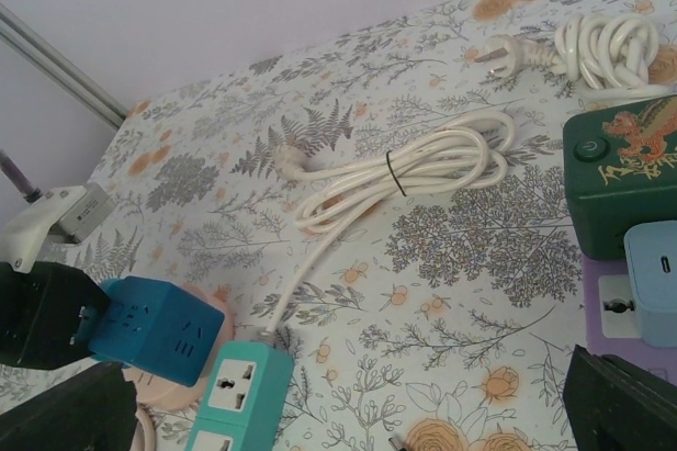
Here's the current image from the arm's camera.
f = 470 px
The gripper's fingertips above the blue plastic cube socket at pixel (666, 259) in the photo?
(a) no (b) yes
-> a
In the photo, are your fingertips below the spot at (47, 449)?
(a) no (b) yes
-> a
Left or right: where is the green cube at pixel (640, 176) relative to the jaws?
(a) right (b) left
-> a
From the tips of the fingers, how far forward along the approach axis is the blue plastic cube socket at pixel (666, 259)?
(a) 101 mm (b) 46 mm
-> a
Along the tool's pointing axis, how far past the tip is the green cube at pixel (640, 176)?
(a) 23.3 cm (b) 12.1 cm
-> b
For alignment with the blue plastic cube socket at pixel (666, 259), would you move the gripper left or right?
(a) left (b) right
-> b
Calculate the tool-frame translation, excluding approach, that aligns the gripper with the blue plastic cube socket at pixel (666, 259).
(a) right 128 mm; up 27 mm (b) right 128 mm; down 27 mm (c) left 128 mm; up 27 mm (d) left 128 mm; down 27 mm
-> b
